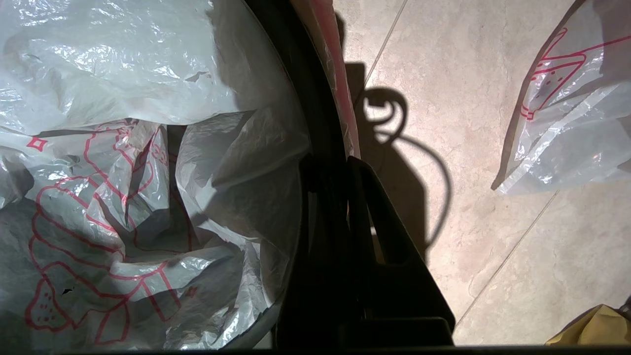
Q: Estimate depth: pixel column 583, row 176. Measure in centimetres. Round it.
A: 36 cm.
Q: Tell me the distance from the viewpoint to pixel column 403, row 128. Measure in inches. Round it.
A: 16 in.
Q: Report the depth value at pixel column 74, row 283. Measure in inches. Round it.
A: 7 in.
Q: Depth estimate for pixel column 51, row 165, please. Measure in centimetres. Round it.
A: 19 cm.
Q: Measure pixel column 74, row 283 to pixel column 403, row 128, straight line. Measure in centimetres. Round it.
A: 35 cm.
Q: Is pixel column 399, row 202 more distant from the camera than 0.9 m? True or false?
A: False.
